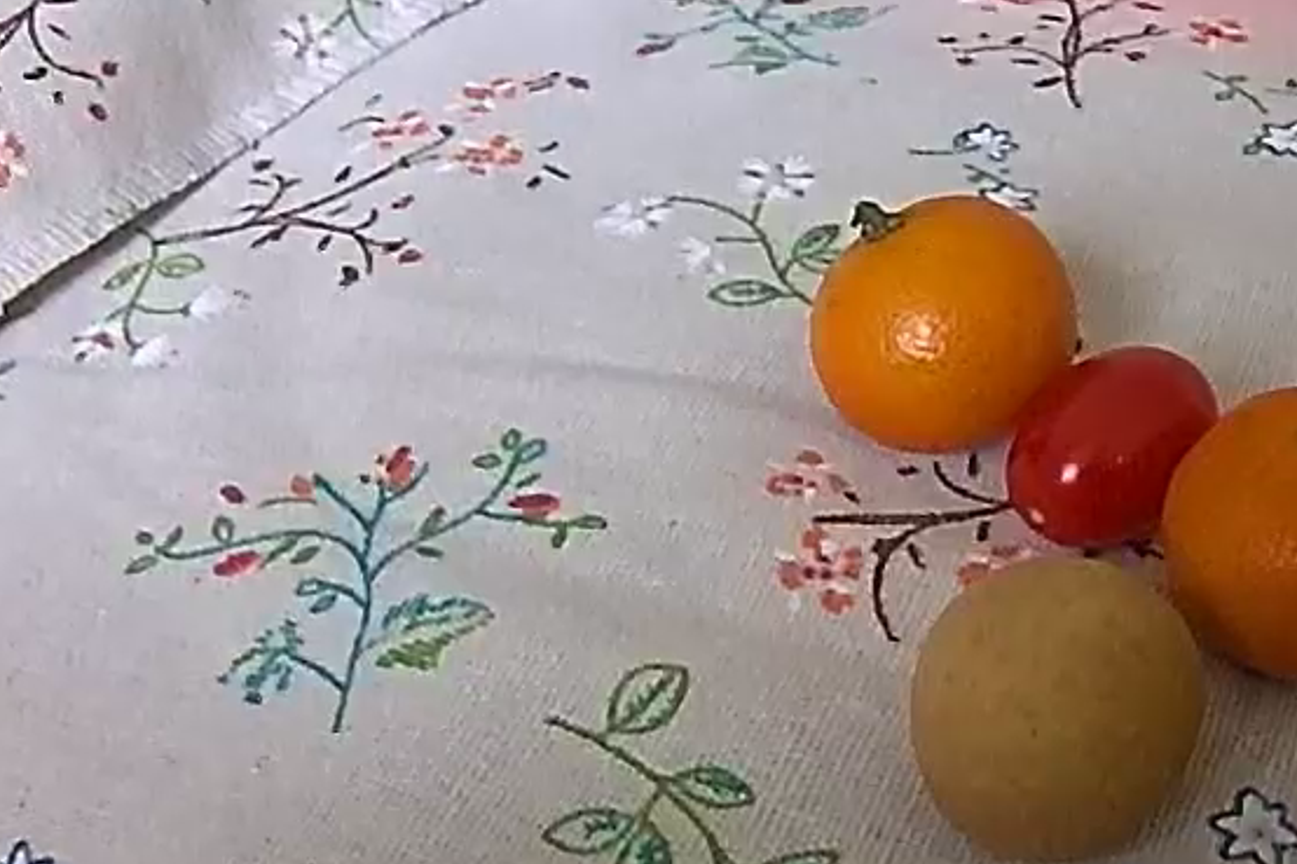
**Question:** Which way does the small orange fruit at (942, 324) have to go in the picture to reach the floral cloth at (225, 481)? Up or down?
**Answer:** down

**Question:** If the floral cloth at (225, 481) were picked up and set down at the small orange fruit at (942, 324), which way would it have moved across the image: left or right?
**Answer:** right

**Question:** Quick one: the small orange fruit at (942, 324) wider than 10 millimetres?
**Answer:** yes

